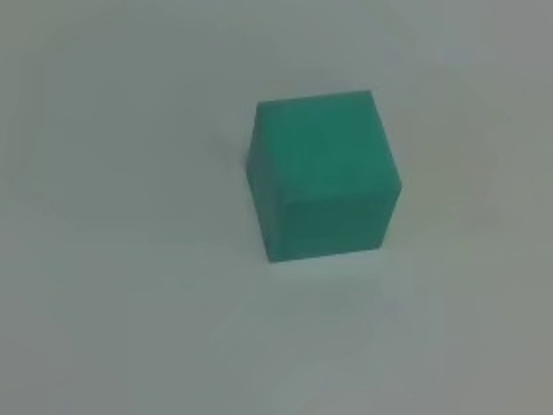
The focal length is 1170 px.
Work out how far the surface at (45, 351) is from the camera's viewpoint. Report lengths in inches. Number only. 14.7
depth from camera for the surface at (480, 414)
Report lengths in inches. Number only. 15.1
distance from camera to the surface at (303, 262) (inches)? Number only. 15.9
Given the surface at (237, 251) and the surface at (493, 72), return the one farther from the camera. surface at (493, 72)
